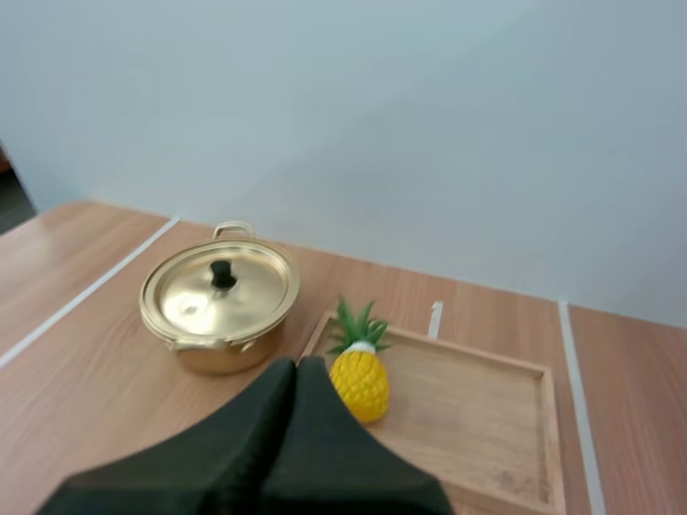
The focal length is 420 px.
How far back from the lens is the tray at <478, 401>? Answer in cm.

42.9 centimetres.

distance from the pot at <220, 306> to the surface at <538, 32>? Answer in cm.

42.1 centimetres.

Check whether the pineapple at <359, 383> lies at a greater depth than the pot at <220, 306>.

Nope.

Estimate the distance from the camera to the surface at <414, 63>. Answer in cm.

45.8 centimetres.

Which sits in front relative to the camera, the surface at <192, 120> or the surface at <224, 326>?

The surface at <224, 326>.

So how far away from us is the surface at <311, 413> in this picture? Answer in cm.

8.3 centimetres.

what is distance of the surface at <384, 278> to the camera
Answer in cm.

59.9 centimetres.

Guess how far the surface at <198, 145> is from the lens. Answer in cm.

60.7 centimetres.

